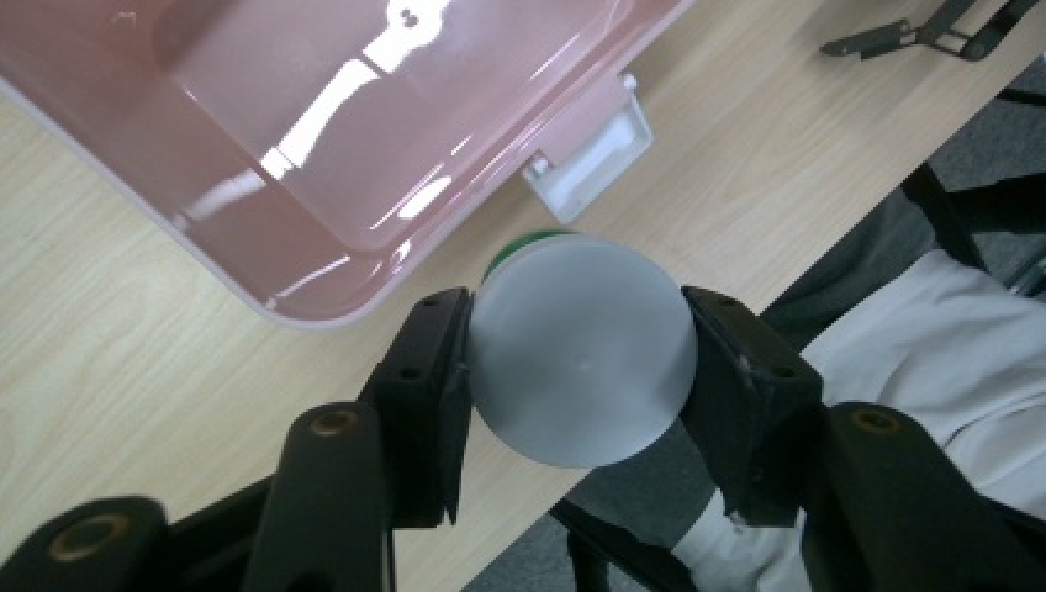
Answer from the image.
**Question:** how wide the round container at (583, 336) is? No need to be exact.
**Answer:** 4 centimeters

